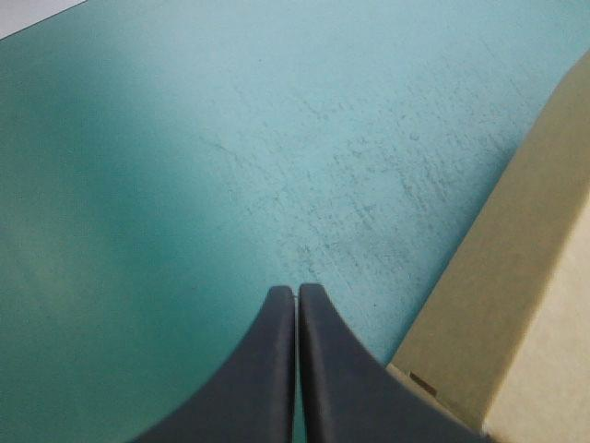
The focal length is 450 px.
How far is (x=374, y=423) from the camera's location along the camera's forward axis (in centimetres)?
6.1

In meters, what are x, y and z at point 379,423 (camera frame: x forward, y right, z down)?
(0.061, 0.012, 0.030)

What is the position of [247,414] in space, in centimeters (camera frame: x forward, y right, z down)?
(6.4, -0.6, 3.0)

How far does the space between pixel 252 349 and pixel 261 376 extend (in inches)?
0.41

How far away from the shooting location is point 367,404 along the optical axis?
2.62 inches

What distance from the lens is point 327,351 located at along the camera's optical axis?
84 mm

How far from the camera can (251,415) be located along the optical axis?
64 mm

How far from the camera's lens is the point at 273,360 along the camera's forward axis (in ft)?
0.27

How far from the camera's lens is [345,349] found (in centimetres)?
8.5

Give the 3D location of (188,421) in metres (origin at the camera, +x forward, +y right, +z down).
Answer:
(0.063, -0.014, 0.031)

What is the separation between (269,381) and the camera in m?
0.07

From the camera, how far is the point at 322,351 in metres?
0.08

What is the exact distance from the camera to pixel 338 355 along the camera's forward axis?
0.08 m
